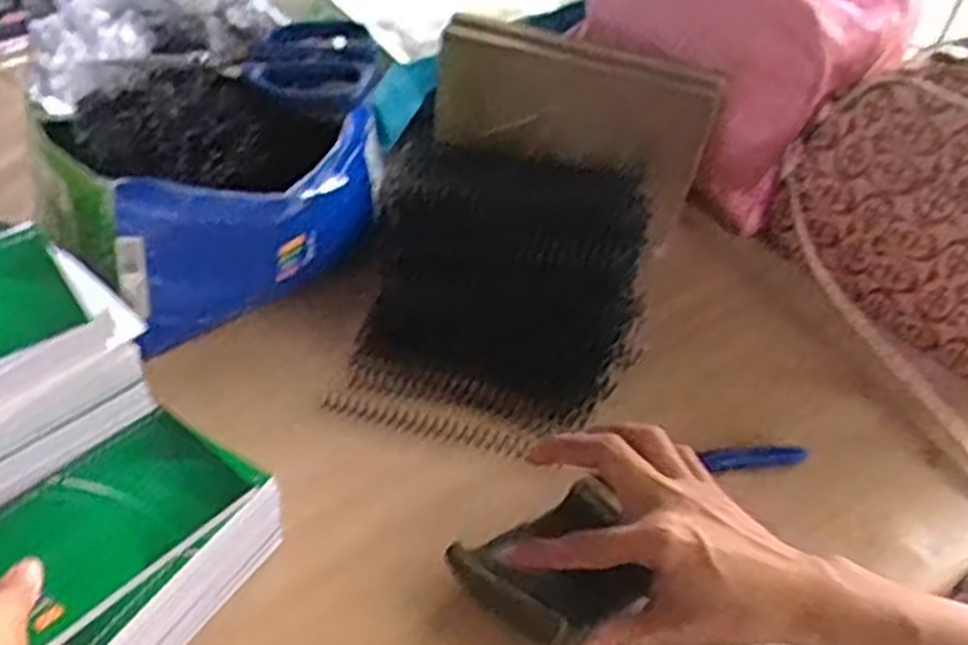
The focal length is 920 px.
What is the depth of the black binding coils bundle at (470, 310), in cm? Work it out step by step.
Endpoints: (536, 154), (463, 442)
Physical size ≈ 18.7 cm
Size in pixels = sqrt((536 - 463)^2 + (442 - 154)^2) = 297 px
Depth = focal length * physical size / size in pixels = 920 * 18.7 / 297 = 57.9 cm
